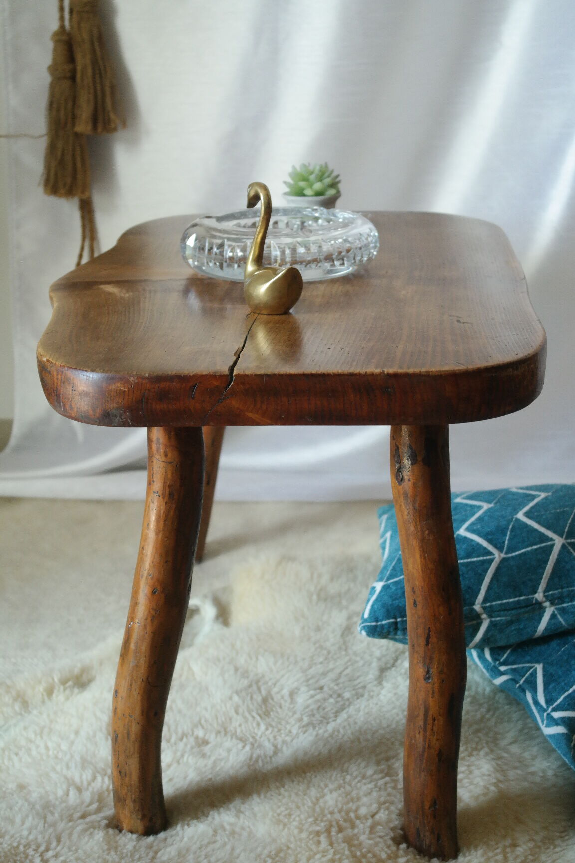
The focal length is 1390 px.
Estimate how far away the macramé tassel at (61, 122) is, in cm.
175.8
